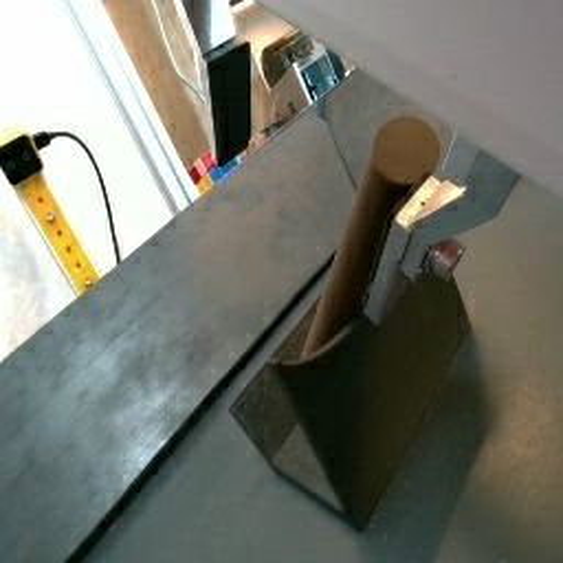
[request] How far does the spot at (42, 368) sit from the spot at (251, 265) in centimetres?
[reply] Approximately 25 cm
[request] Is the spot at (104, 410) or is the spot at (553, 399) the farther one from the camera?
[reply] The spot at (104, 410)
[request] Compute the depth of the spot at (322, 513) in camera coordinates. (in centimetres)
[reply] Approximately 18 cm
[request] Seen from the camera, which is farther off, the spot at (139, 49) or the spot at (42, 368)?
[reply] The spot at (139, 49)
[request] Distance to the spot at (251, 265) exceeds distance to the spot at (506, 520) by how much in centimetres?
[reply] Approximately 31 cm
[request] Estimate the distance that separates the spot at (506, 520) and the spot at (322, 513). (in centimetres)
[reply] Approximately 8 cm
